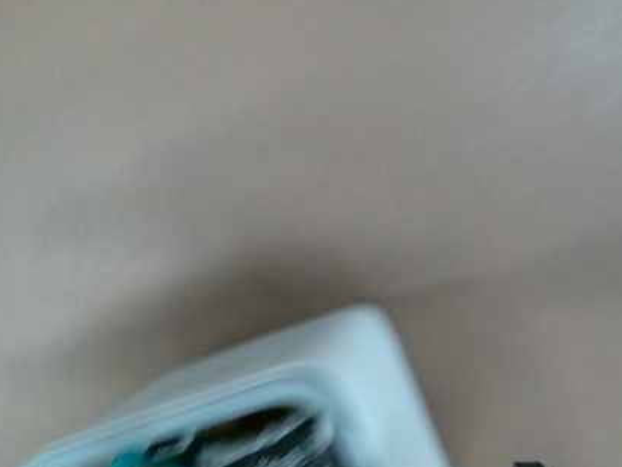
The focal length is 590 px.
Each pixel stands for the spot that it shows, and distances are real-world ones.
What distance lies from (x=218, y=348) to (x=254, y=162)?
0.356 ft

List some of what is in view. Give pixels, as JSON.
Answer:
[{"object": "bin", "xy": [393, 411]}]

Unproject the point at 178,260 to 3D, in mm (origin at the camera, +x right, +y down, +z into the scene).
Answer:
(-73, 16, 341)

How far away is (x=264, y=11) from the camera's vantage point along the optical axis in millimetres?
309

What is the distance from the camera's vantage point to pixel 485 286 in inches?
11.57

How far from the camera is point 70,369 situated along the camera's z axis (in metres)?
0.37

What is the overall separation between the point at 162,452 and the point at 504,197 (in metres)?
0.20

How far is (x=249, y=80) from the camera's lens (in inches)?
12.42

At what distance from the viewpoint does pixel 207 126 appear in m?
0.33

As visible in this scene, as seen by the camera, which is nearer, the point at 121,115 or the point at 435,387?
the point at 435,387

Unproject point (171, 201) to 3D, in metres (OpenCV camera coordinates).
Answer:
(-0.076, -0.017, 0.337)

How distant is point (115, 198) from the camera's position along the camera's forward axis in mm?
347

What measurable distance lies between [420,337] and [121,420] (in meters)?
0.15

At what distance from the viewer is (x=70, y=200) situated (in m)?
0.35

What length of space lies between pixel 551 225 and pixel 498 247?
0.03 m

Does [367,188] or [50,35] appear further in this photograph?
[50,35]

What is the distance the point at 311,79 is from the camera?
0.31 meters

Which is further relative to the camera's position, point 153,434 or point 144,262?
point 144,262
